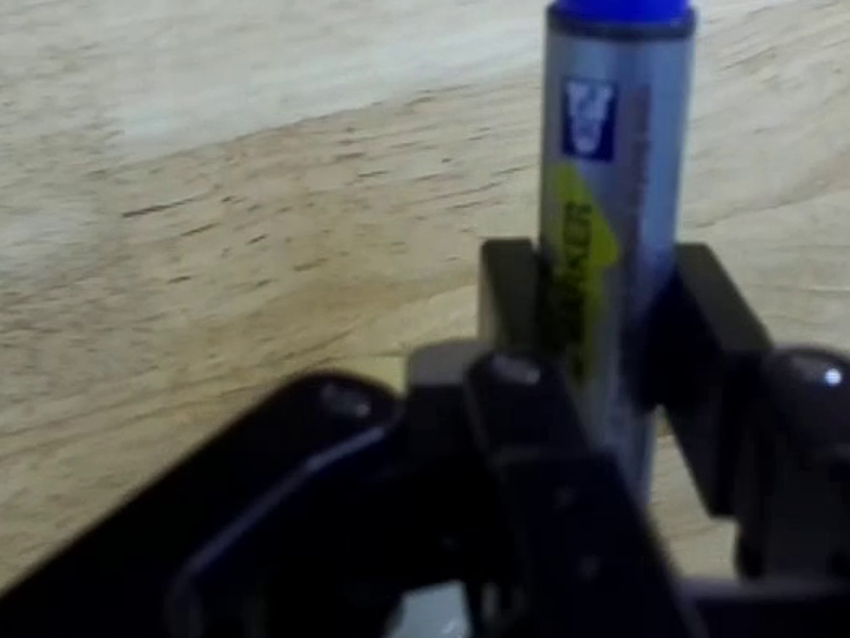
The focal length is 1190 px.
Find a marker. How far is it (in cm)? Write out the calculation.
Position in the image: (618, 31)
Opposite edges: (541, 220), (675, 230)
Apparent size = √((675 − 541)² + (230 − 220)²) = 134 px
Real size ≈ 1.8 cm
Depth = focal length × real size / apparent size = 1190 × 1.8 / 134 = 16.0 cm
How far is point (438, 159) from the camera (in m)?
0.305
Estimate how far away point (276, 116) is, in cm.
30.2
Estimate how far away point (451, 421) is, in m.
0.126
